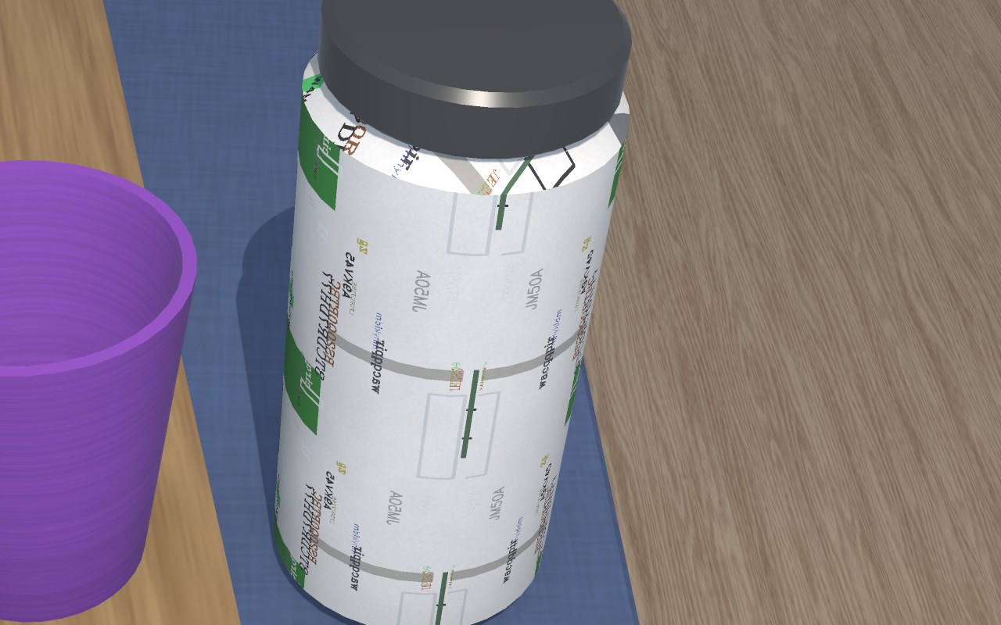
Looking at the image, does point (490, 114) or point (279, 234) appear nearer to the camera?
point (490, 114)

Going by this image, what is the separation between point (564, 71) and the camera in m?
0.348

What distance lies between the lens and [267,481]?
0.469m

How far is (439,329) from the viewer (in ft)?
1.214

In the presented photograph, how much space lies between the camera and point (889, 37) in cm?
247.0

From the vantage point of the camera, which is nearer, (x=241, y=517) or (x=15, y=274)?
(x=15, y=274)

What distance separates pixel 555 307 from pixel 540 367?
0.63 inches

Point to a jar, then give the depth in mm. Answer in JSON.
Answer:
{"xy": [442, 294], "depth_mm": 364}

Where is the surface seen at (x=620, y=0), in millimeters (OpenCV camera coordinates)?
(160, -415, 2458)

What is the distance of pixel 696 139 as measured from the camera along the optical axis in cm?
222.5

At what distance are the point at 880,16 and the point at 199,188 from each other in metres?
2.076

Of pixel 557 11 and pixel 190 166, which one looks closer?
pixel 557 11

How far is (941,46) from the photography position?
2.470 m

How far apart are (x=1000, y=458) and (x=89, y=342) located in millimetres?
1540

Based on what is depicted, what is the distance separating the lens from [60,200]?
1.374 feet

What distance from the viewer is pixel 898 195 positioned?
7.172 feet

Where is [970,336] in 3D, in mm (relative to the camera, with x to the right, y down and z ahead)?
(507, 26, 1996)

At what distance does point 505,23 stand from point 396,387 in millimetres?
79
